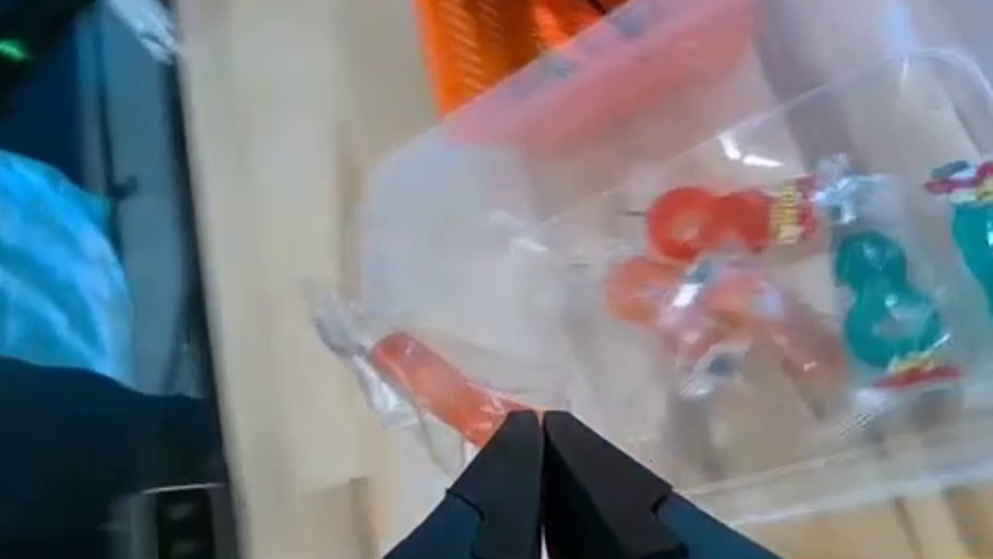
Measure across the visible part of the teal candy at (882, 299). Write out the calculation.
Actual size: about 4.1 cm
Edge pixels: (857, 235), (905, 359)
Size in the image = sqrt((905 - 857)^2 + (359 - 235)^2) = 133 px
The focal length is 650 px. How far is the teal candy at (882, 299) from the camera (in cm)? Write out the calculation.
Depth = focal length * actual size / size in the image = 650 * 4.1 / 133 = 20.0 cm
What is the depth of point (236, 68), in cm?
39.6
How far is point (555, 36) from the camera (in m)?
0.243
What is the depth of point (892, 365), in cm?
19.7
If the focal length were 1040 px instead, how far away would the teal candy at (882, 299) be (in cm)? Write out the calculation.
Depth = focal length * actual size / size in the image = 1040 * 4.1 / 133 = 32.1 cm
